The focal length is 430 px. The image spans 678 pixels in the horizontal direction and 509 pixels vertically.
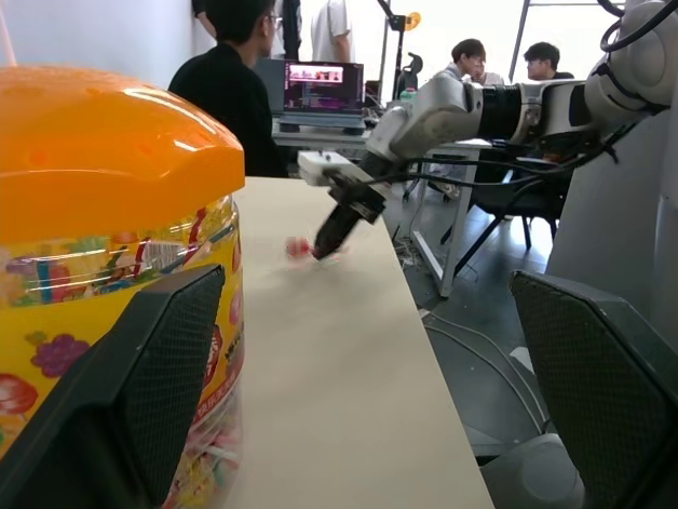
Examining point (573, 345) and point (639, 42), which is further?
point (639, 42)

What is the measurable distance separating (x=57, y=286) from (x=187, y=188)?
4.5 centimetres

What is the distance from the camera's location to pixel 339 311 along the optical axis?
42.8 cm

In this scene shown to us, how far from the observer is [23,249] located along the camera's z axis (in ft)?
0.368

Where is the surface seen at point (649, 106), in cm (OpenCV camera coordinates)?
(26.4, -12.6, 35.8)

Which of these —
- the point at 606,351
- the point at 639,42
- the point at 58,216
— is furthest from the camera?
the point at 639,42

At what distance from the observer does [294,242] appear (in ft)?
1.798

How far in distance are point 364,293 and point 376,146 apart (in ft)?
0.556

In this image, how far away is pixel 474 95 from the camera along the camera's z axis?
0.441 meters

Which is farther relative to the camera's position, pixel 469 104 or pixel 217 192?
pixel 469 104

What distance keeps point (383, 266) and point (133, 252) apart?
1.331 ft

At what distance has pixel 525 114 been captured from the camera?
0.435m

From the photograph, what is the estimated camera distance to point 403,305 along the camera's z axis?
0.446m

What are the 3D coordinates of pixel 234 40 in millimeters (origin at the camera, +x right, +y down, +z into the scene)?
(-254, -523, 1036)

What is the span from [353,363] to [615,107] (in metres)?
0.326

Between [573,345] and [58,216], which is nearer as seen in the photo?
[573,345]

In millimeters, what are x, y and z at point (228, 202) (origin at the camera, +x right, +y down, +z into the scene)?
(-41, -19, 158)

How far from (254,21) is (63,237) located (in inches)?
42.27

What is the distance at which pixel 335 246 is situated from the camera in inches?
20.06

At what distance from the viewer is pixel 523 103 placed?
0.434m

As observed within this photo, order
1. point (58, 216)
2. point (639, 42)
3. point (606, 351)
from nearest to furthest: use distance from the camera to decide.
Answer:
point (606, 351) < point (58, 216) < point (639, 42)

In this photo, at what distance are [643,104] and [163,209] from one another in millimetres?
405

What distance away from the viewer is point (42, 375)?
4.96 inches
